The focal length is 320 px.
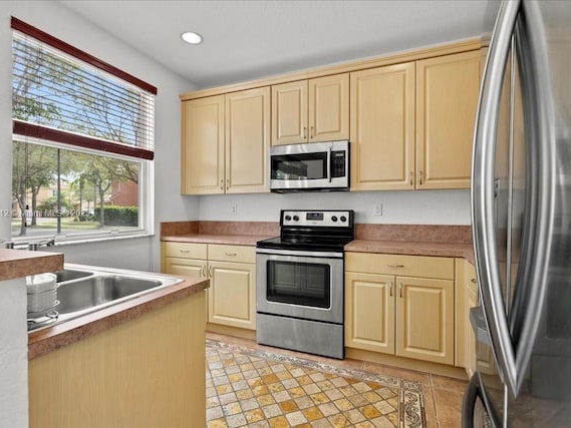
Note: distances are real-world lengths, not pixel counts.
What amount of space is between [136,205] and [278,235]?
135 centimetres

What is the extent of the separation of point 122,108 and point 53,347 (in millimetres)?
2400

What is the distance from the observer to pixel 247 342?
2.75 metres

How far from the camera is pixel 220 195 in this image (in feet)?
11.7

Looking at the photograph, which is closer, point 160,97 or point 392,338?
point 392,338

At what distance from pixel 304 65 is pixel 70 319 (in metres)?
2.89

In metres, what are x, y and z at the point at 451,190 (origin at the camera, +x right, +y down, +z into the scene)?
(1.36, -0.19, 2.67)

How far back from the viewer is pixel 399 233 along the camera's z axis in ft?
9.21

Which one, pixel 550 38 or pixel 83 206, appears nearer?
pixel 550 38

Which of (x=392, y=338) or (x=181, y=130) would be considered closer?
(x=392, y=338)

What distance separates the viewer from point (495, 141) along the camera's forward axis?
541mm

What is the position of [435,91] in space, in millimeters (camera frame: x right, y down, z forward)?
(1109, -909, 2402)

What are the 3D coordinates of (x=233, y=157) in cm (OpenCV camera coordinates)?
(-51, -54, 312)

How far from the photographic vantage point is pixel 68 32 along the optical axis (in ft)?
7.27

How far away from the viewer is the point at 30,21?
1992mm

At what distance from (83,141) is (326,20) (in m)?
1.97

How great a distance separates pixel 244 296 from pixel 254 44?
6.97ft

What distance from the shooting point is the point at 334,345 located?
2434mm

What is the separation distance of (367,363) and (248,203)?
1876 mm

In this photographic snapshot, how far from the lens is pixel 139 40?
8.54ft

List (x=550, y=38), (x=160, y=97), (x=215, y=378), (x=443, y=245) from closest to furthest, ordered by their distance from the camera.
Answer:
(x=550, y=38)
(x=215, y=378)
(x=443, y=245)
(x=160, y=97)

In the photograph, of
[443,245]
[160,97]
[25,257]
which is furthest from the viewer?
[160,97]

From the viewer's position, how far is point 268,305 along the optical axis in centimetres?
265
